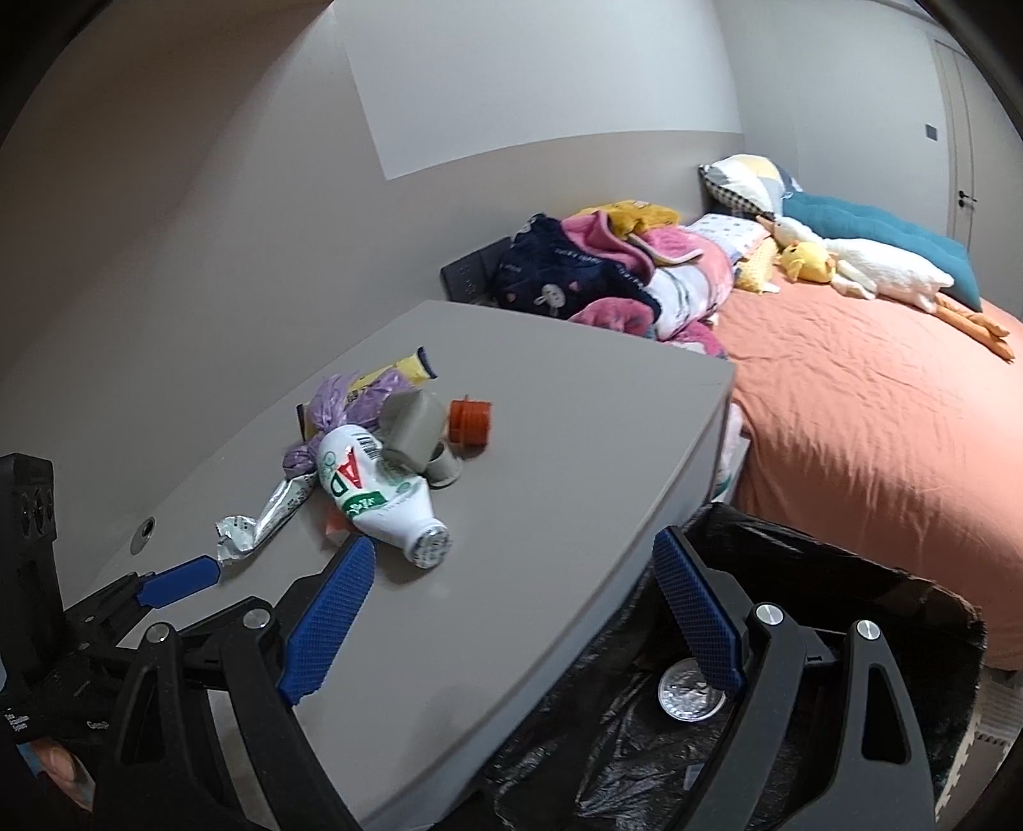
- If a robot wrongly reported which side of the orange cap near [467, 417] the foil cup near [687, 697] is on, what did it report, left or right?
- Left.
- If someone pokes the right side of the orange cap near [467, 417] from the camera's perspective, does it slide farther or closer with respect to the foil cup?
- Farther.
